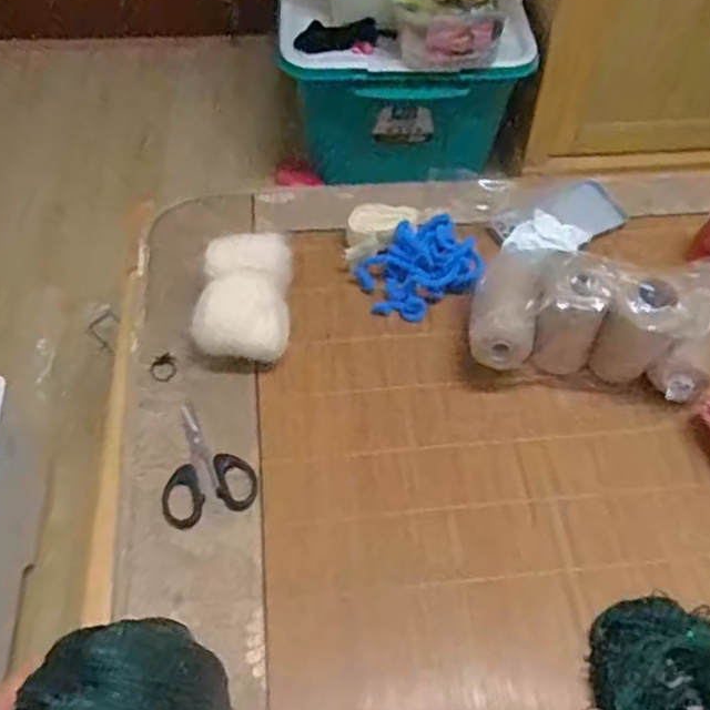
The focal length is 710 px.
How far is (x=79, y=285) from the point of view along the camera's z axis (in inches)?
56.05

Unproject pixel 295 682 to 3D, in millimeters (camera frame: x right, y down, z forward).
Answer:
(-44, 242, 528)

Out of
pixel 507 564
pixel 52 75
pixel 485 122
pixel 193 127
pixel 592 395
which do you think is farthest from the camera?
pixel 52 75

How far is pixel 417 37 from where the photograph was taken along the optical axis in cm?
126.7

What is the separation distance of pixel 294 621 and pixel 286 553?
0.176 feet

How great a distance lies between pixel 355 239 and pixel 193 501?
12.13 inches

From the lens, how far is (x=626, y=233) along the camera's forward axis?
79.8 centimetres

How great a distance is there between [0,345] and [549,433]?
110.6 centimetres

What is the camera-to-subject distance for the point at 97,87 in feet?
6.27

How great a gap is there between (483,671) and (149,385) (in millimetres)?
379

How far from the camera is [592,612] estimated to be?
1.792ft

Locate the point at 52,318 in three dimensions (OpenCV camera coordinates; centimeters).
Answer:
(-57.9, -6.9, 139.1)

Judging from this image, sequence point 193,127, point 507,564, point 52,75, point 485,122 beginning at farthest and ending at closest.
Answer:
point 52,75
point 193,127
point 485,122
point 507,564

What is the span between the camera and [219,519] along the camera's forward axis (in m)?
0.59

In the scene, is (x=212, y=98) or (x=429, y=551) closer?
(x=429, y=551)

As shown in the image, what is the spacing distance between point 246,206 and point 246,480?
0.32m

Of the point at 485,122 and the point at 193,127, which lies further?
the point at 193,127

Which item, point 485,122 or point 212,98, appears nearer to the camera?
point 485,122

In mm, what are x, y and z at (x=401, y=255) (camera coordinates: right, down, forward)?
(47, -101, 724)

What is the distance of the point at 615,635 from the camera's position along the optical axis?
0.53 meters

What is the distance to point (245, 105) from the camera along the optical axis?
5.503 ft

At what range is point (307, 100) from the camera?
4.473 feet

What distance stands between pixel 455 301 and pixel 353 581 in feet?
0.95
